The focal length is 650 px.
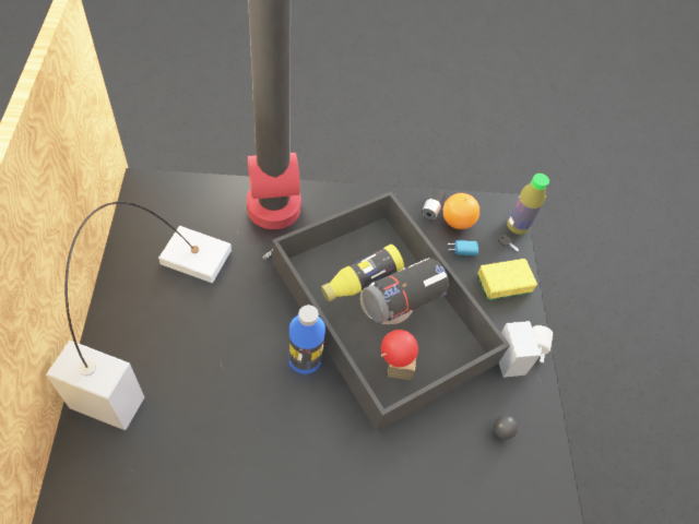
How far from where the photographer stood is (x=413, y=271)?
112.7 cm

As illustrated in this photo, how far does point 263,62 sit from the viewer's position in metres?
1.02

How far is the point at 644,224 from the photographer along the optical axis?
7.682ft

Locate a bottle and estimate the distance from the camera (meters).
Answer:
(528, 204), 1.273 meters

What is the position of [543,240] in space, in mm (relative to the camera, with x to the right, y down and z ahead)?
(670, -74, 2257)

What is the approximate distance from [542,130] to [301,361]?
1825mm

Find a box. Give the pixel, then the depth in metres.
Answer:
(519, 349), 1.102 metres

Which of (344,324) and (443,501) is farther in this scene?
(344,324)

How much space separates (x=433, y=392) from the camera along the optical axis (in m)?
1.08

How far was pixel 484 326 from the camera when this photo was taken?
115.4 cm

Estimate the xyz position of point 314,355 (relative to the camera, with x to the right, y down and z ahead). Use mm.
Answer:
(-59, 154, 1080)

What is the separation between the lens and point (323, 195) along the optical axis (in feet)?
4.46

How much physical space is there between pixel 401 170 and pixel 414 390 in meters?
1.37

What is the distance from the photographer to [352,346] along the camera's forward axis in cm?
116.7

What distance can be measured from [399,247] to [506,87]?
5.388 feet

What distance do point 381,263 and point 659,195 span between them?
1697 millimetres

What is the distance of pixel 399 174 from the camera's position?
2.37 metres

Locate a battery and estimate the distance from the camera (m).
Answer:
[434,203], 1.331 m

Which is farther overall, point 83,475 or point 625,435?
point 625,435

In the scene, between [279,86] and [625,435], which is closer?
[279,86]

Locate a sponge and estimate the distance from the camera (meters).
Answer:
(506,280), 1.242 meters
